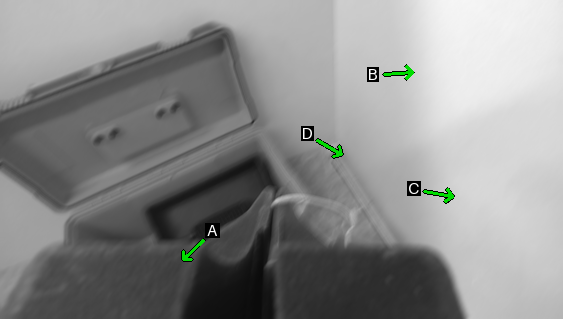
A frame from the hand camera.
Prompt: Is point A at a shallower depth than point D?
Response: yes

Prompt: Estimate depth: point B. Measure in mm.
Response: 406 mm

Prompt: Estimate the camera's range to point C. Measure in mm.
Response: 421 mm

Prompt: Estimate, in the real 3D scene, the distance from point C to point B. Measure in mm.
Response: 189 mm

